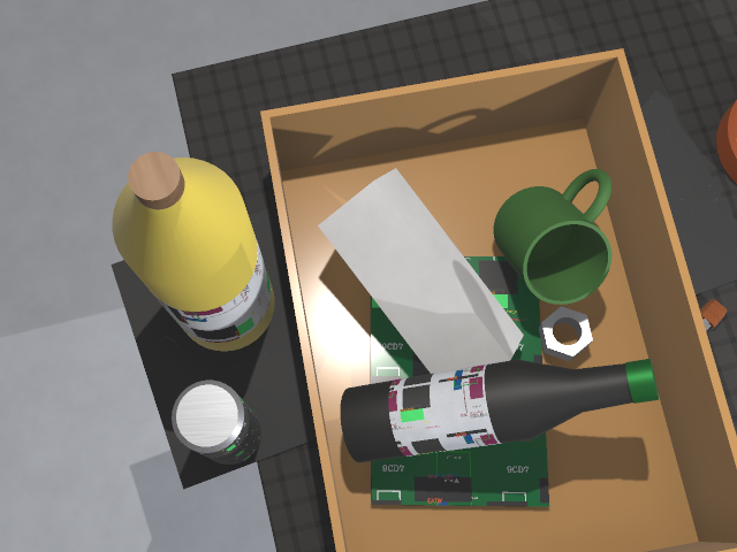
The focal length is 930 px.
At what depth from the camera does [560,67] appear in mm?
761

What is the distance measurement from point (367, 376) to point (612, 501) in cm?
22.9

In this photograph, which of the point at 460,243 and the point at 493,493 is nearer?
the point at 493,493

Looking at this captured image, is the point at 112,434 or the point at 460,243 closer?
the point at 460,243

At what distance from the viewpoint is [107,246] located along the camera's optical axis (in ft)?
5.355

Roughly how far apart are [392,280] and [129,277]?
9.99 inches

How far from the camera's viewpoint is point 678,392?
0.762m

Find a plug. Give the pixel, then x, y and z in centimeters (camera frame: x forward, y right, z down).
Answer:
(712, 314), at (82.2, 29.9, 3.4)

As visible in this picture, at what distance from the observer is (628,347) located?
81.9cm

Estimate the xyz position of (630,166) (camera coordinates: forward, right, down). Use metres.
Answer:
(0.778, 0.217, -0.091)

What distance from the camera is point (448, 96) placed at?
2.533 ft

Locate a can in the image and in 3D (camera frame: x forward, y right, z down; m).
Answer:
(215, 422), at (0.666, -0.110, 0.106)

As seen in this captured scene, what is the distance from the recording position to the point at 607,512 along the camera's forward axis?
30.79 inches

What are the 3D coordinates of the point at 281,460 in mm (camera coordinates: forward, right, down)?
(794, -75, 159)

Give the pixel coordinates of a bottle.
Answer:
[481, 405]

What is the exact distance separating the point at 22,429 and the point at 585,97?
3.728ft

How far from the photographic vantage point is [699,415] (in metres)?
0.728

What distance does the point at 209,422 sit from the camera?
666 mm

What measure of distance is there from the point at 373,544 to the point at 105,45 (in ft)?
4.177

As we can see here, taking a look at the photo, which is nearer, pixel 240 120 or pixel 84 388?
pixel 240 120
